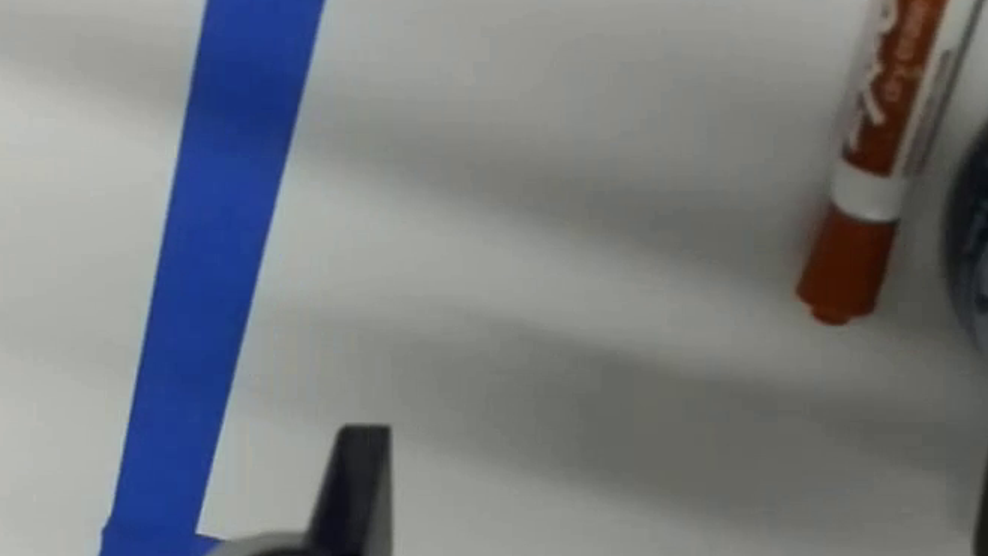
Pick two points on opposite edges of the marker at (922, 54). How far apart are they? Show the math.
Actual span ≈ 2.0 cm
Edge pixels: (867, 34), (957, 67)
Apparent span = √((957 − 867)² + (67 − 34)²) = 96 px
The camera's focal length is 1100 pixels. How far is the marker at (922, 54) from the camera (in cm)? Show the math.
Depth = focal length × actual span / apparent span = 1100 × 2.0 / 96 = 22.9 cm
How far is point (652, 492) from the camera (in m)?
0.296
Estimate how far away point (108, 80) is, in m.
0.233
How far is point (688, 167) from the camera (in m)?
0.242
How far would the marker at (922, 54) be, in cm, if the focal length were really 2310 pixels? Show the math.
Depth = focal length × actual span / apparent span = 2310 × 2.0 / 96 = 48.1 cm
